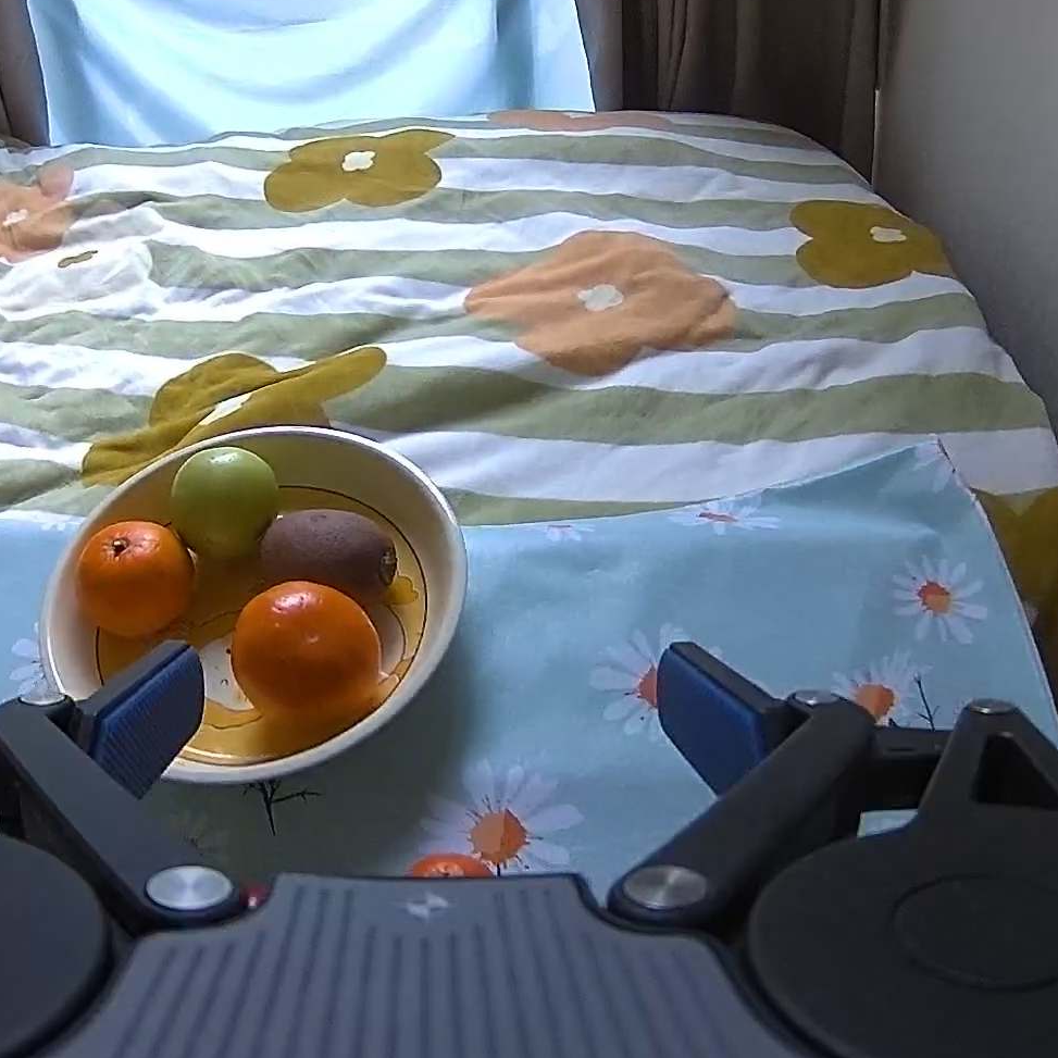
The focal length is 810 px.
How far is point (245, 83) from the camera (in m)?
1.512
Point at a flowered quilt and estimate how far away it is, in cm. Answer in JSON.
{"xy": [615, 310], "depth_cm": 84.3}
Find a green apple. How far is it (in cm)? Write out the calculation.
Position in the image: (223, 492)
Edges: (225, 447), (225, 558)
Span in the image = 558 - 447 = 111 px
Real span ≈ 5.5 cm
Depth = focal length × real span / span in the image = 810 × 5.5 / 111 = 40.1 cm
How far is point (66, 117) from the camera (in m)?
1.576
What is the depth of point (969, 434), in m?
0.622
